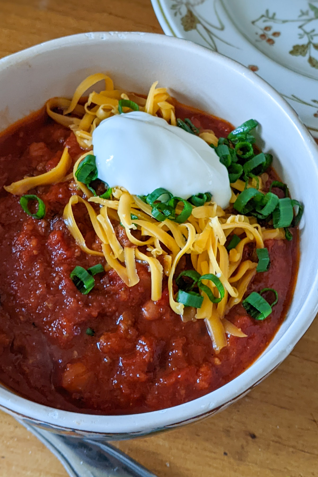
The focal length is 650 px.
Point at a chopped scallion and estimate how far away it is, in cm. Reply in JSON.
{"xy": [87, 170], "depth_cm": 25.3}
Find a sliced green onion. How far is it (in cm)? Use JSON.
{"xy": [242, 131], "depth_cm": 26.8}
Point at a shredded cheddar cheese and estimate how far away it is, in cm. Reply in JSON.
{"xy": [149, 230], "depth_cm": 24.3}
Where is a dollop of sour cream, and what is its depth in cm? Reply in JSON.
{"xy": [157, 158], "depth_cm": 24.9}
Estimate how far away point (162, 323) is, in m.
0.239
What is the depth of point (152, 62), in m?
0.268
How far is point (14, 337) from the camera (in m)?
0.235
